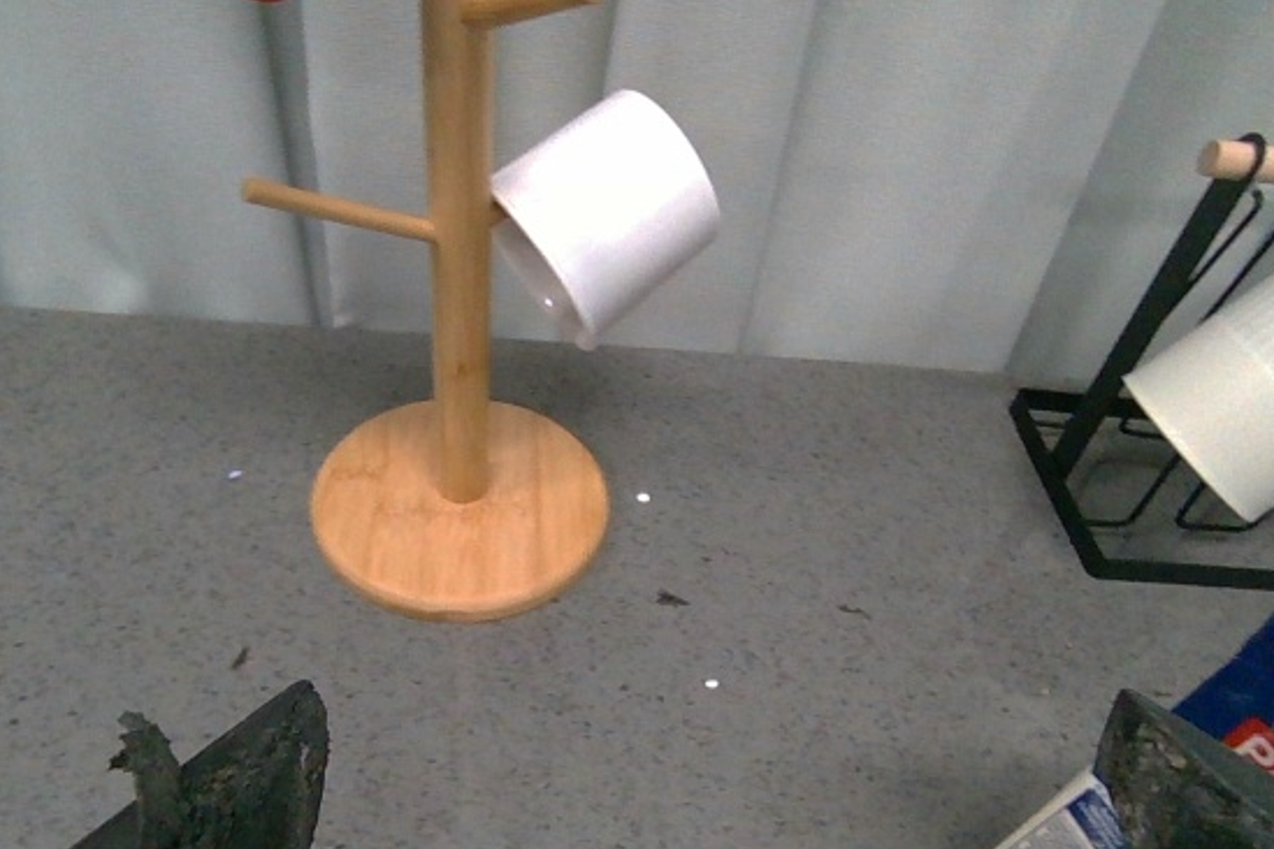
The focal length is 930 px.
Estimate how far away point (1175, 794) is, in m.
0.087
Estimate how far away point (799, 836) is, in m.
0.329
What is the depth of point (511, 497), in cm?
41.1
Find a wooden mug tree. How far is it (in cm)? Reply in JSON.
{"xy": [460, 506], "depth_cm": 40.3}
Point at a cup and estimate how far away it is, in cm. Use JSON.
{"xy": [609, 200], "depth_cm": 31.5}
